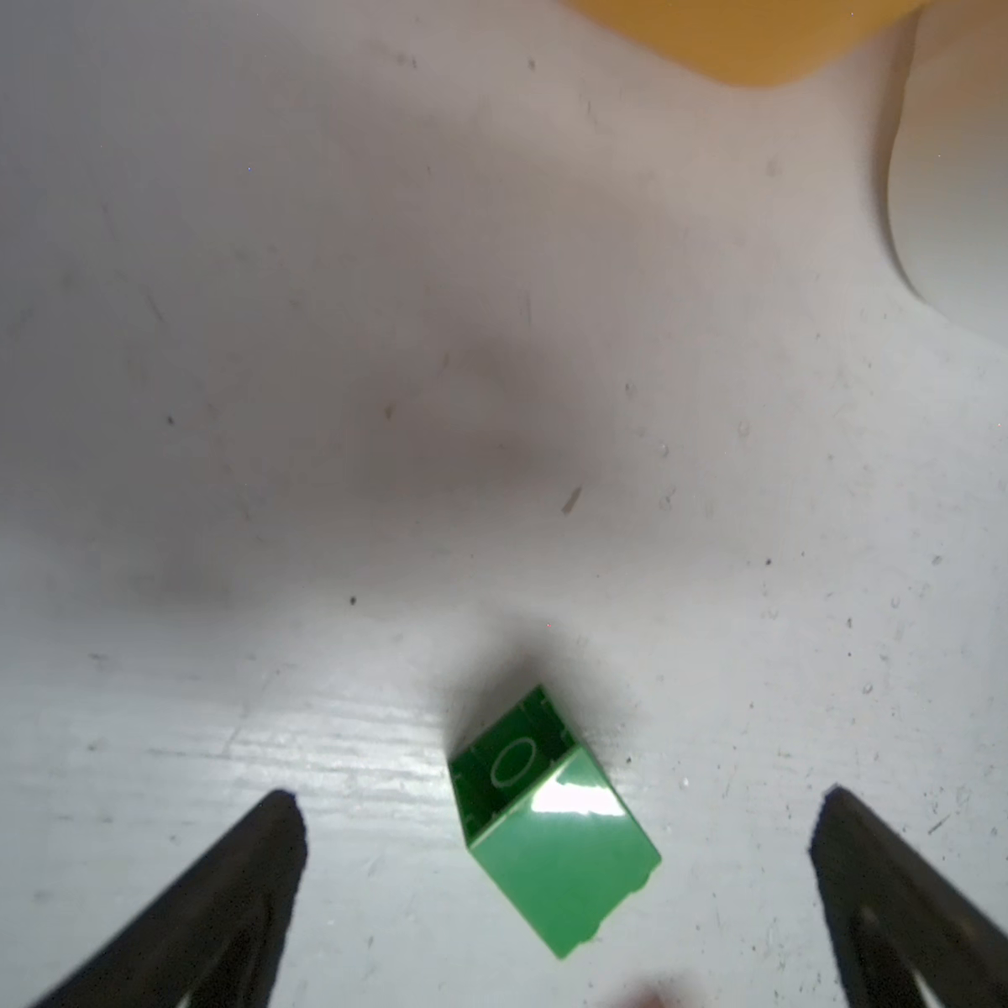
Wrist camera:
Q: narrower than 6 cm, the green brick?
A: Yes.
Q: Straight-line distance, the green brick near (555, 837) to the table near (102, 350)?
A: 13.7 cm.
